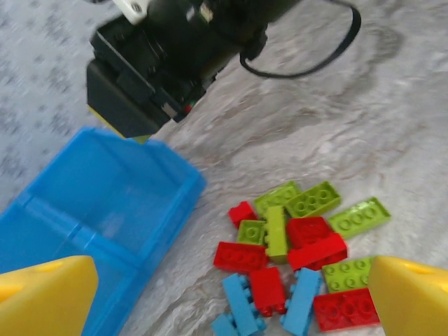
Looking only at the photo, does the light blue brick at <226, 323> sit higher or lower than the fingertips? lower
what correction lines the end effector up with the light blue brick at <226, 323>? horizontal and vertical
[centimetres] 0.4 cm left; 19.8 cm down
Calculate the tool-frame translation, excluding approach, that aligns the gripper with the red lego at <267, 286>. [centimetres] 4.0 cm right; 16.9 cm down
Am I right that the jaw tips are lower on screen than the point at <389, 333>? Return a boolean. false
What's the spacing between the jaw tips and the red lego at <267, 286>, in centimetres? roughly 22.5 cm
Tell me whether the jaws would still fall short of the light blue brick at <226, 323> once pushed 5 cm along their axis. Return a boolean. true
